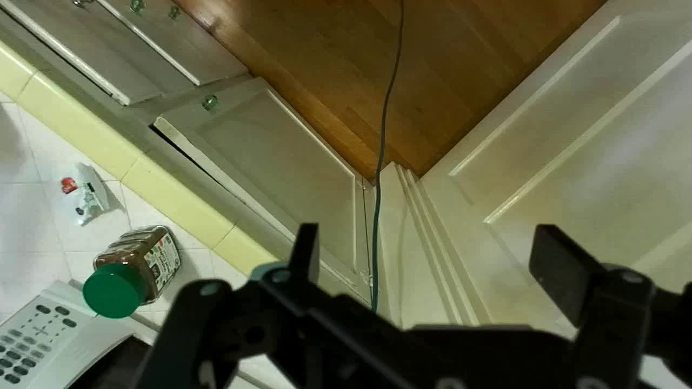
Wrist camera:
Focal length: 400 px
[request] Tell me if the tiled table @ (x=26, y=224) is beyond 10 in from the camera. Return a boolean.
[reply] true
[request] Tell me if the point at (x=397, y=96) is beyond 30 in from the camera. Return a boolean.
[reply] true
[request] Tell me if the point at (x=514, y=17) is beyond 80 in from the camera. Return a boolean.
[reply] false
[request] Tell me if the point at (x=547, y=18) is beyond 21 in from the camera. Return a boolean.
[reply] true
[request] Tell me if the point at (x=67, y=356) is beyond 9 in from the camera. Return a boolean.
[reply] true
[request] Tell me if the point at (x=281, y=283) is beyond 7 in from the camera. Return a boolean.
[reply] false
